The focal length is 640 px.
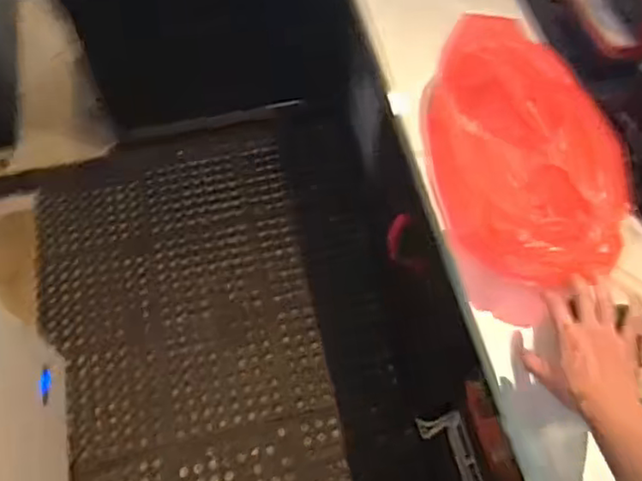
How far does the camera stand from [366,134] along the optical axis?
1397mm

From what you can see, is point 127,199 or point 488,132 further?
point 127,199

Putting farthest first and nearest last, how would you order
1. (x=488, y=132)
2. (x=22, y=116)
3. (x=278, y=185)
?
(x=22, y=116) > (x=278, y=185) > (x=488, y=132)

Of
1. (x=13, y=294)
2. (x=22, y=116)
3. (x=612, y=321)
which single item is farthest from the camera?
(x=22, y=116)

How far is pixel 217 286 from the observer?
70.03 inches

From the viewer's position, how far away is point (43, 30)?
6.726 feet

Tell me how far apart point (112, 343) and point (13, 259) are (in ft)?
1.18

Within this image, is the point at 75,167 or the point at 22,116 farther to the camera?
the point at 22,116

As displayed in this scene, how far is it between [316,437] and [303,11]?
1058mm

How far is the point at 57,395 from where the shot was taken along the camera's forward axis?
1.51 m

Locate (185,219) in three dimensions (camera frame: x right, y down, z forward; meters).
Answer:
(-0.390, -0.062, 1.861)

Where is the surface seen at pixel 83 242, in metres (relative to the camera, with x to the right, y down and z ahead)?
(-0.659, 0.004, 1.800)

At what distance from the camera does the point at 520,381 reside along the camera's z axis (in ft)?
2.75

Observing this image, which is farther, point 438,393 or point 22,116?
point 22,116

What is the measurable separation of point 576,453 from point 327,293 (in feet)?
3.41

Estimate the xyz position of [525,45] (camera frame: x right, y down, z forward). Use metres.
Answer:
(0.299, -0.286, 0.926)

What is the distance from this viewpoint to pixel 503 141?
95.0cm

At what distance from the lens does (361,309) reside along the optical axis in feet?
5.69

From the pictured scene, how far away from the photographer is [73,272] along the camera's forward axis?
1764 millimetres

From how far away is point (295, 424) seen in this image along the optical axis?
1573 millimetres

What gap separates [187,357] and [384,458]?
561 mm

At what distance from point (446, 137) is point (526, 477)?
1.575 ft

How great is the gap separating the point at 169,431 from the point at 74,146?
93.2 cm
